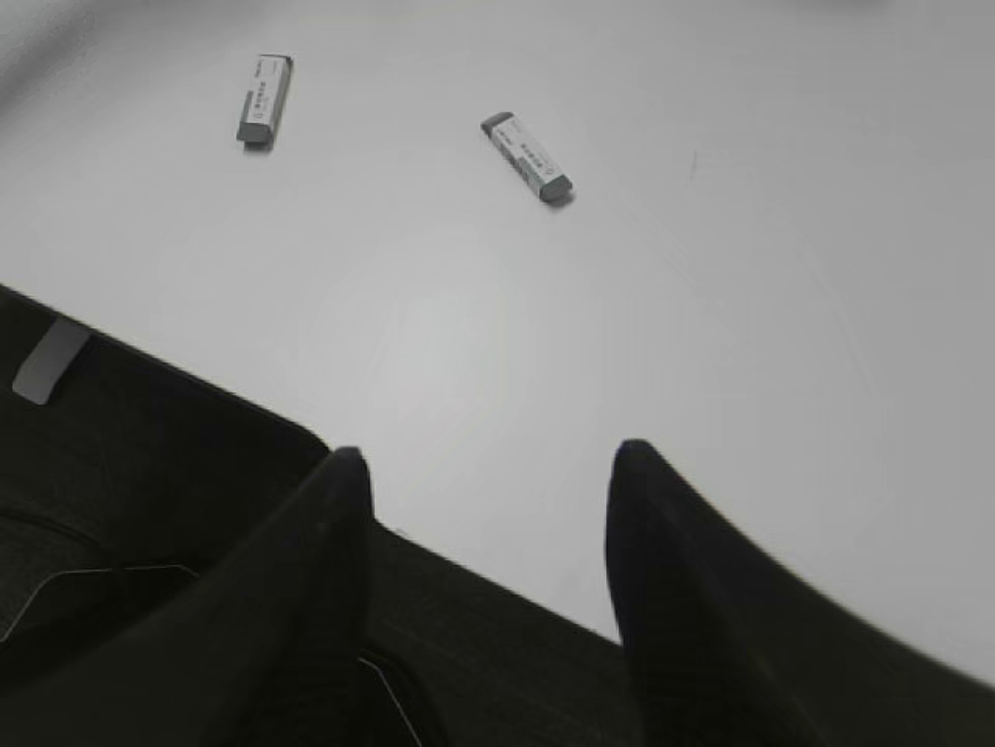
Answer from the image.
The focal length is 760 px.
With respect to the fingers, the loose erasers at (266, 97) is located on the left.
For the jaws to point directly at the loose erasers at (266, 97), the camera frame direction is up.
